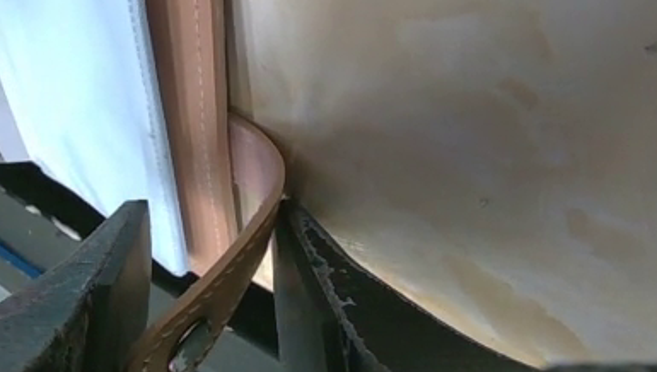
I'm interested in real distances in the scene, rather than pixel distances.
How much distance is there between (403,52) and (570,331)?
0.187ft

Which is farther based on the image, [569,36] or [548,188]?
[548,188]

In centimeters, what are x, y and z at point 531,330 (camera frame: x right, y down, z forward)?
(3.4, 2.4, 13.3)

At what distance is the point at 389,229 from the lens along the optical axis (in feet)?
0.441

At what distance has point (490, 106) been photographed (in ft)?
0.325

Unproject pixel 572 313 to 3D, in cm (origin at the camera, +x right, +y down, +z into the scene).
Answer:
(3.7, 1.9, 12.3)

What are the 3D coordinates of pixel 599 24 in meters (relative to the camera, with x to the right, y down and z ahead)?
(0.028, -0.017, 0.081)

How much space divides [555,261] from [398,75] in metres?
0.037

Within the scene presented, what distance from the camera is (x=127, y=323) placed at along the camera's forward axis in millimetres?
109

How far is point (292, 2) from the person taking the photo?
10.4 centimetres

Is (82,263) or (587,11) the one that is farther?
(82,263)

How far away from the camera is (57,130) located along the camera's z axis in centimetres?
16.1

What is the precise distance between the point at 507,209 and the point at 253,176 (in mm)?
49

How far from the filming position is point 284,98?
123 millimetres

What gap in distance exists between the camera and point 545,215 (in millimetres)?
109

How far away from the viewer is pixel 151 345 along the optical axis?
0.112 metres

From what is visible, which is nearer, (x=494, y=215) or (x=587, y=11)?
(x=587, y=11)

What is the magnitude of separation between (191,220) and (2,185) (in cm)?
14.4

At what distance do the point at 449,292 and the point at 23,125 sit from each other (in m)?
0.106

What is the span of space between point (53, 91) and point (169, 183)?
0.032 meters

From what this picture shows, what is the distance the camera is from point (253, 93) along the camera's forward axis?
127mm
